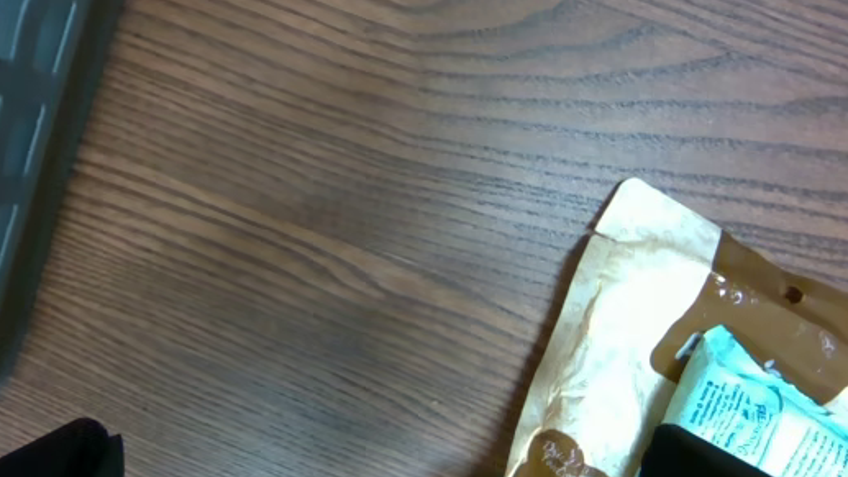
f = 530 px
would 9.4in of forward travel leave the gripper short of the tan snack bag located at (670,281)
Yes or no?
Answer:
no
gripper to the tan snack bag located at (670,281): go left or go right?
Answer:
Right, that's it.
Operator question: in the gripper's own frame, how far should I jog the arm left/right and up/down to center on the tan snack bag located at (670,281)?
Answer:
Move 4.6in right and 0.9in down.
